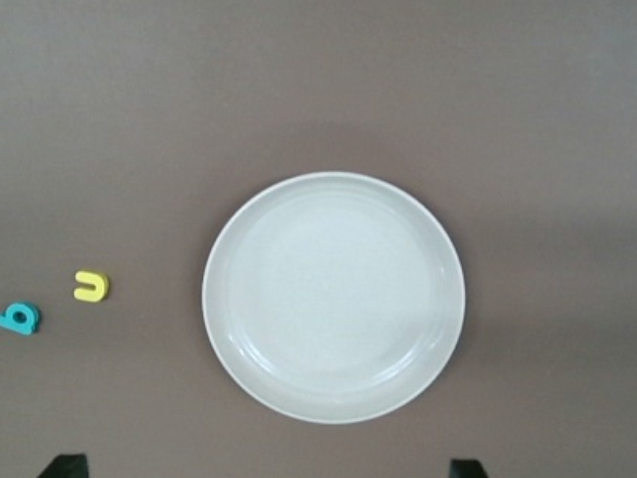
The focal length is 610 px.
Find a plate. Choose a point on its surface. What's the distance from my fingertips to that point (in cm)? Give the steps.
Where the fingertips would meet: pixel (274, 472), depth ~ 16.4 cm
Plate: pixel (333, 286), depth ~ 47.9 cm
Ahead = object depth - fingertip depth = 47.9 - 16.4 = 31.5 cm
Right of the fingertips ~ 2.6 cm
Down from the fingertips ~ -3.1 cm
Straight-line distance = sqrt(ahead**2 + right**2 + down**2) = sqrt(31.5**2 + 2.6**2 + (-3.1)**2) = 31.8 cm
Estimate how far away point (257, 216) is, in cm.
45.8
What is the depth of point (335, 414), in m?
0.491
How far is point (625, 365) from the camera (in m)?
0.488
